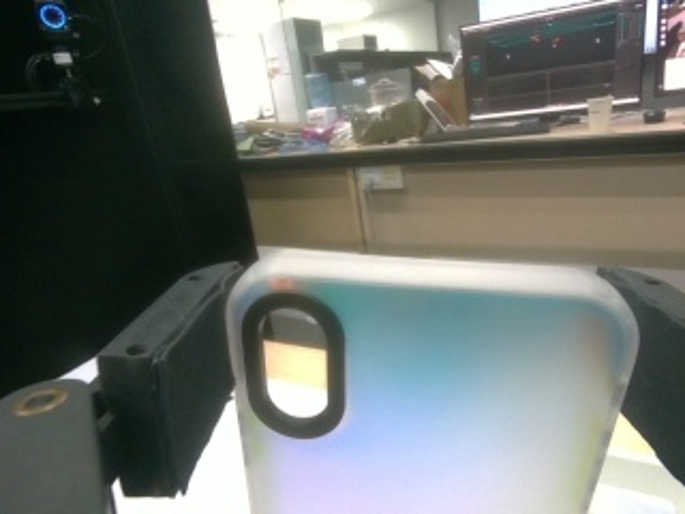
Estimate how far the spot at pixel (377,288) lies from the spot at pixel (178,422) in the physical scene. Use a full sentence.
The vector from the spot at pixel (178,422) to the spot at pixel (377,288) has a length of 0.04 metres.
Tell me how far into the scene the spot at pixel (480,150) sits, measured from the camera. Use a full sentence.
From the lens, the spot at pixel (480,150) is about 1.43 metres away.
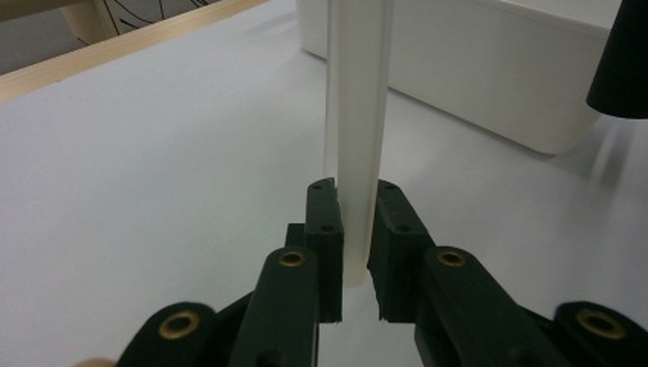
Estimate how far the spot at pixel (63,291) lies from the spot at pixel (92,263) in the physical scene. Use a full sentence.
The vector from the spot at pixel (92,263) to the spot at pixel (63,291) has a length of 0.02 metres.
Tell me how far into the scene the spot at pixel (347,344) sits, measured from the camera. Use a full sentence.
From the lens, the spot at pixel (347,344) is about 0.16 metres away.
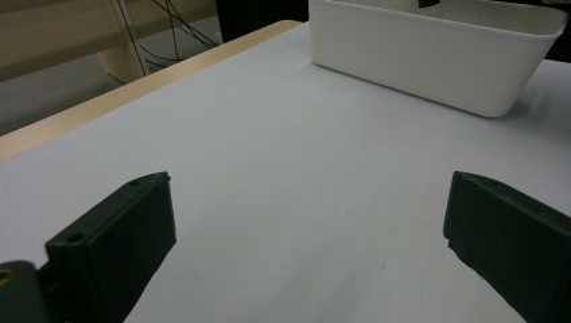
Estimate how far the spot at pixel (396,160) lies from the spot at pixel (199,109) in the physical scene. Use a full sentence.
The vector from the spot at pixel (199,109) to the spot at pixel (396,160) has a length of 0.24 metres.
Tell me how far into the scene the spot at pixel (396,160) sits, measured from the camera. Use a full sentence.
From the lens, the spot at pixel (396,160) is about 0.29 metres away.
